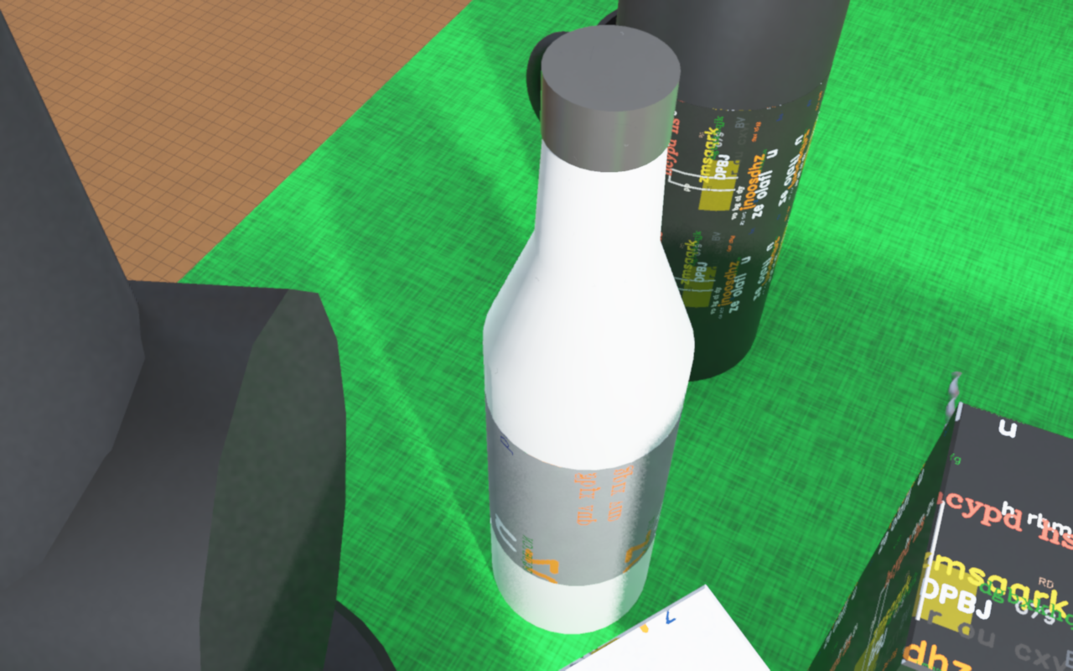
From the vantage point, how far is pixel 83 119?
1740 mm

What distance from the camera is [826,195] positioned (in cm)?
53.6

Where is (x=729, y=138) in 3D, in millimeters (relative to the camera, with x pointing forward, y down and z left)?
(353, -66, -65)

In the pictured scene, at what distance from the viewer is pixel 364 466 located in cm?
43.2

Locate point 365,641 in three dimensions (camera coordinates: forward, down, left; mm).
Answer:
(349, 101, 57)

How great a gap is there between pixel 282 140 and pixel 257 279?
1.285 m

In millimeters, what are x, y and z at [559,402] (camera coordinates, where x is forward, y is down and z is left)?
(279, 18, -6)

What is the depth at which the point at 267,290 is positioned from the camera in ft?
0.631

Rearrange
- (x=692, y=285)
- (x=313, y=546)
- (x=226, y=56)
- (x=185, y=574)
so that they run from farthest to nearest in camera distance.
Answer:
(x=226, y=56), (x=692, y=285), (x=313, y=546), (x=185, y=574)

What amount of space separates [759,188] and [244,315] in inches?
9.33

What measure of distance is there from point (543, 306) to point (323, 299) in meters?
0.242

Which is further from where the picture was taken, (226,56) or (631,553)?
(226,56)

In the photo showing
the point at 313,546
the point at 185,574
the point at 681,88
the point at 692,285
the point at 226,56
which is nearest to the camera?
the point at 185,574

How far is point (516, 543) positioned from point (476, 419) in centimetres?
10.5

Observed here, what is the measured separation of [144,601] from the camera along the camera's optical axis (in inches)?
6.09

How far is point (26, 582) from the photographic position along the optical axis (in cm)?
15.5

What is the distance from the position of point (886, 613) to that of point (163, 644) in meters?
0.144

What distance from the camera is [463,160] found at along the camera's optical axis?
54.9cm

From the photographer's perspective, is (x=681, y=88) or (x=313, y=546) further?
(x=681, y=88)

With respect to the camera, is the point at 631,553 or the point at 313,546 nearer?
the point at 313,546

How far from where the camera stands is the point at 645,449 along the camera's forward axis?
0.300 meters

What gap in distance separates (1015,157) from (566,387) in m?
0.388

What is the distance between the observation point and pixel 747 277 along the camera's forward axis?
1.360 ft
